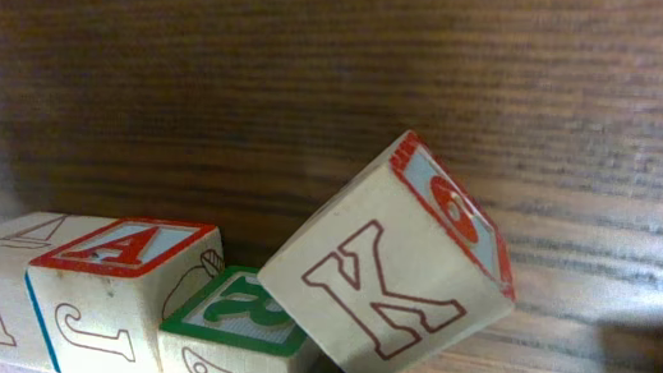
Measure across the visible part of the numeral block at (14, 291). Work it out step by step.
Physical size ≈ 3.7 cm
Edges: (0, 360), (31, 213)
Size in the image = sqrt((31 - 0)^2 + (360 - 213)^2) = 150 px
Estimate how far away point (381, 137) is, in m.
0.087
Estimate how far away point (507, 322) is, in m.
0.093
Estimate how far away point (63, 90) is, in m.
0.106
